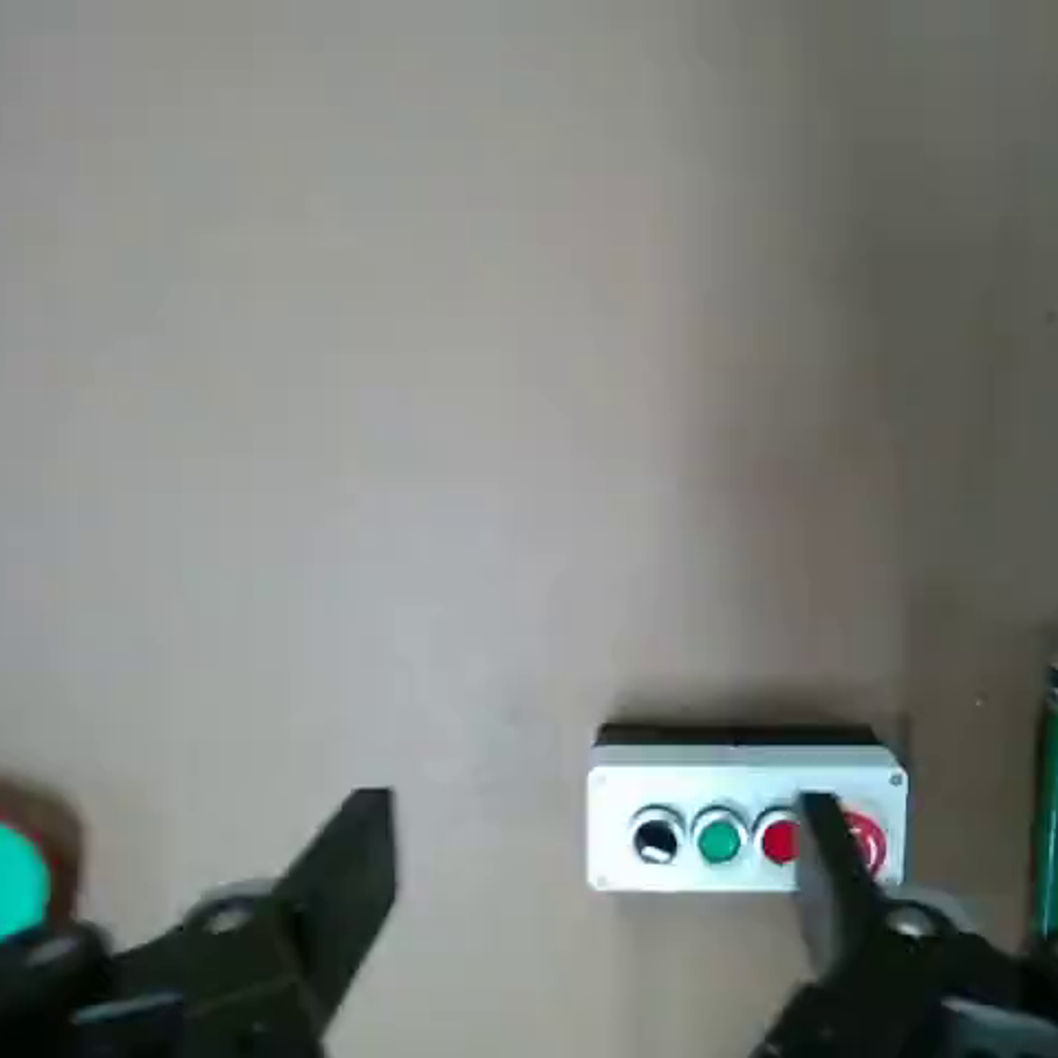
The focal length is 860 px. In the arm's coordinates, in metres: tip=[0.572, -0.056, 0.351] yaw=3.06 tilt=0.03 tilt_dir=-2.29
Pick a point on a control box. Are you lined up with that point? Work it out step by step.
Control box: pixel (746, 803)
Where the gripper would land: (629, 567)
Gap right in the image ≈ 0.063 m
Gap up in the image ≈ -0.119 m
Image right, in the arm's axes = (cos(yaw), sin(yaw)) = (cos(3.06), sin(3.06)) = (-0.997, 0.082)
Image up, in the arm's axes = (-sin(yaw), cos(yaw)) = (-0.082, -0.997)
Move = gap right · image right + gap up · image up = 0.063 · (-0.997, 0.082) + (-0.119) · (-0.082, -0.997) = (-0.053, 0.124) m
Goal = tip + move = (0.572, -0.056) + (-0.053, 0.124) = (0.519, 0.068) m
Distance to move = √((-0.053)² + 0.124²) = 0.135 m
Lined up (within 0.02 m)? 0.135 ≥ 0.02, so no
